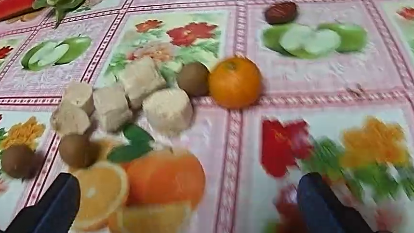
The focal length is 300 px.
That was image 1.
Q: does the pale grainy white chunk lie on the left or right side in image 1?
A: left
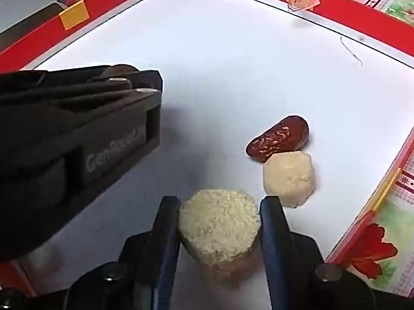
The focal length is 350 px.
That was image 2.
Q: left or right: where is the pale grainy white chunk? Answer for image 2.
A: right
